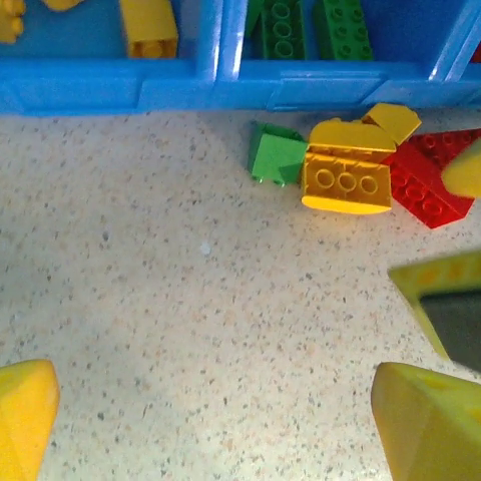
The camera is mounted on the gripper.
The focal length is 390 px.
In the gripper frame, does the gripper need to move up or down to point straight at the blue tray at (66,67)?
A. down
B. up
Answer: B. up
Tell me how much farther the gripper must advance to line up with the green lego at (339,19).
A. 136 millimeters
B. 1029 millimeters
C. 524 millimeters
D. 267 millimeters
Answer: D. 267 millimeters
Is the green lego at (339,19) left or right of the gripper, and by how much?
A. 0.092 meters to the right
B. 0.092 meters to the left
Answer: A. 0.092 meters to the right
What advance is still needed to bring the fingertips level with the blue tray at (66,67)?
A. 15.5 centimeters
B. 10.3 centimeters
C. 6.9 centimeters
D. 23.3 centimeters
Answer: A. 15.5 centimeters
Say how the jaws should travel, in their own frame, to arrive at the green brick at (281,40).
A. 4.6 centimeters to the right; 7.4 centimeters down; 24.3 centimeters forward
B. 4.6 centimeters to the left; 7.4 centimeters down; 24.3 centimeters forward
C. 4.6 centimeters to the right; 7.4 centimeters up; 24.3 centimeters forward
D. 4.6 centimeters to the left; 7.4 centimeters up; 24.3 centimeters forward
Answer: C. 4.6 centimeters to the right; 7.4 centimeters up; 24.3 centimeters forward
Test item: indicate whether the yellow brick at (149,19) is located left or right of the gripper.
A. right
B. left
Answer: B. left
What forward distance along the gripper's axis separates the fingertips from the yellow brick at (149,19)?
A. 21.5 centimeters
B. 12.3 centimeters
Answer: A. 21.5 centimeters
